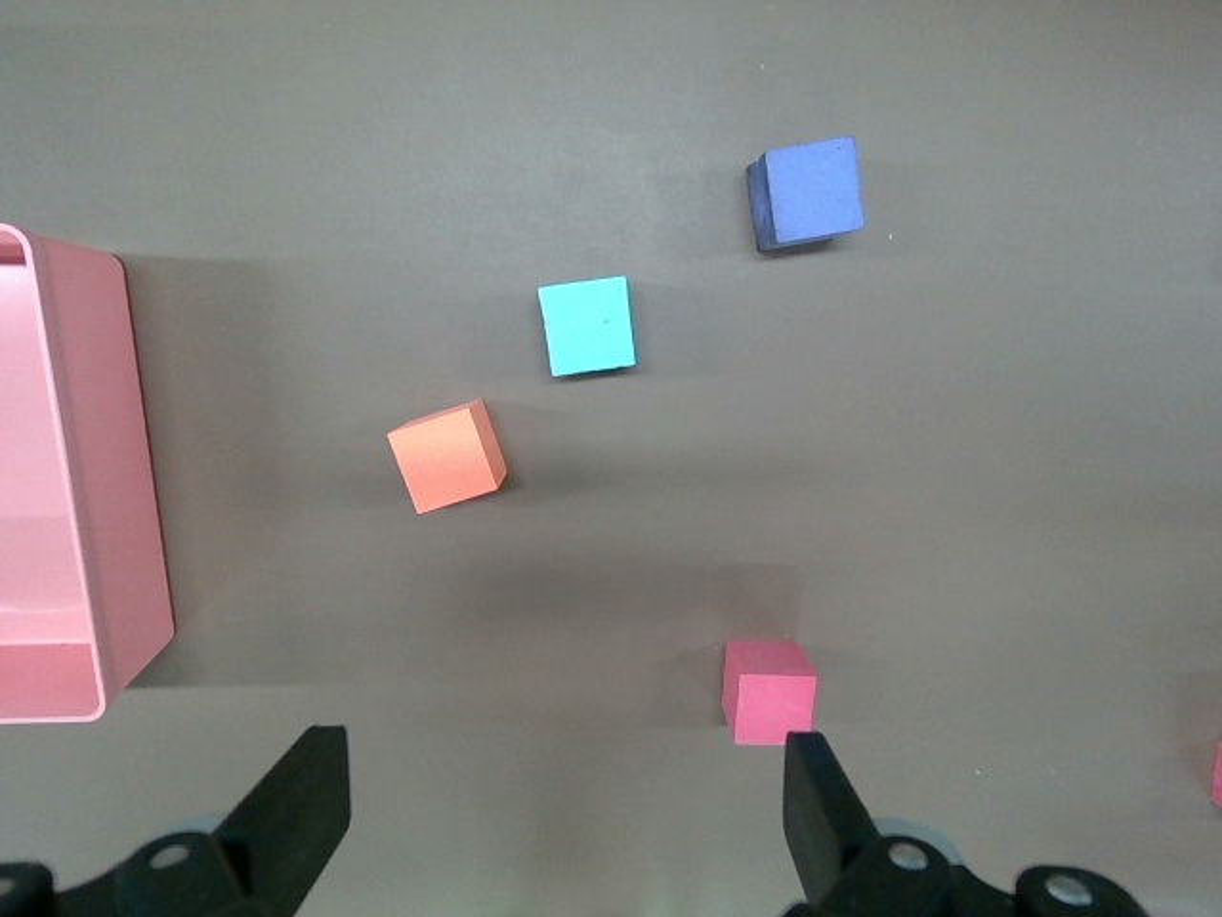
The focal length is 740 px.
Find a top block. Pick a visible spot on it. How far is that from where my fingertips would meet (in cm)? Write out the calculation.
Where the fingertips would meet: at (570, 746), depth ~ 16.4 cm
Top block: at (804, 190), depth ~ 47.7 cm
Forward = object depth - fingertip depth = 47.7 - 16.4 = 31.3 cm
Right of the fingertips ~ 13.2 cm
Down from the fingertips ~ -24.1 cm
Straight-line distance = sqrt(forward**2 + right**2 + down**2) = sqrt(31.3**2 + 13.2**2 + (-24.1)**2) = 41.7 cm
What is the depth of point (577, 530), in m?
0.585
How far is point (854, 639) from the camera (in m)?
0.610
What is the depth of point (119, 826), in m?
0.632
